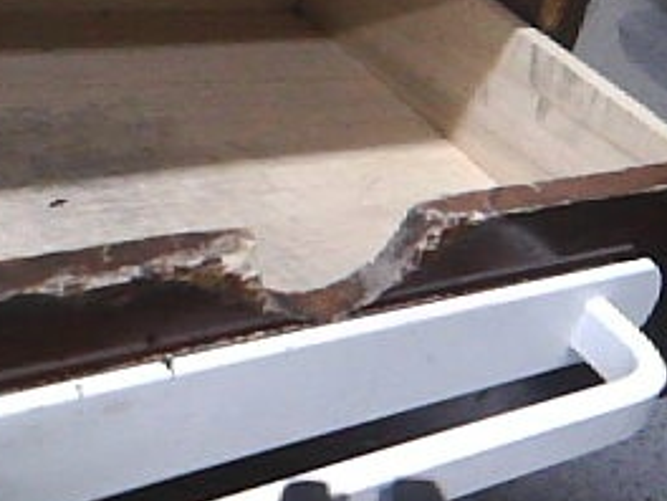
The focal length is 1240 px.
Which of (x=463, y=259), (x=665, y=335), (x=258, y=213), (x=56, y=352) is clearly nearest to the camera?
(x=56, y=352)

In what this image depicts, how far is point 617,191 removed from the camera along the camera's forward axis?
280 millimetres

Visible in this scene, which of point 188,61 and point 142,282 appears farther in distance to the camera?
point 188,61

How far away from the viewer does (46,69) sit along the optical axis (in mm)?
394

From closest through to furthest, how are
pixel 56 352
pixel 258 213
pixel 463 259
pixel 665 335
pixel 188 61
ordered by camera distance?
pixel 56 352 < pixel 463 259 < pixel 665 335 < pixel 258 213 < pixel 188 61

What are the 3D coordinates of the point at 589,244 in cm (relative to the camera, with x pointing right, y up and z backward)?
(5.9, 0.1, -28.3)

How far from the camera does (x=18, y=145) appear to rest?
1.176 feet

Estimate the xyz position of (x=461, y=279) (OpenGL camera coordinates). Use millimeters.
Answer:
(27, -6, -264)

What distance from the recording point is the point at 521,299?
271 mm

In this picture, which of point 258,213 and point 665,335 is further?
point 258,213

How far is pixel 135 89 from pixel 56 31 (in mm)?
37

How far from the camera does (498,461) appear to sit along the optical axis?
0.24 meters

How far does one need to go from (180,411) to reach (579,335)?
10.6cm

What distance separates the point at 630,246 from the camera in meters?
0.29

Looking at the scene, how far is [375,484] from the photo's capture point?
0.22 metres

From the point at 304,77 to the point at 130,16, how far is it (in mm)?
64

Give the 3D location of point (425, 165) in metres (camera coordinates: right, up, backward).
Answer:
(0.030, 0.028, -0.407)

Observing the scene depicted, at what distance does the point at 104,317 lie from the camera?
21.2 centimetres

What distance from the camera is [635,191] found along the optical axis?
283 mm

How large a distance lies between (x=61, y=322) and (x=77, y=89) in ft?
0.65

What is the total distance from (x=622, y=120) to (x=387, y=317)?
0.15 metres

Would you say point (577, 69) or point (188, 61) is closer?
point (577, 69)

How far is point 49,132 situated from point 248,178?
60 mm
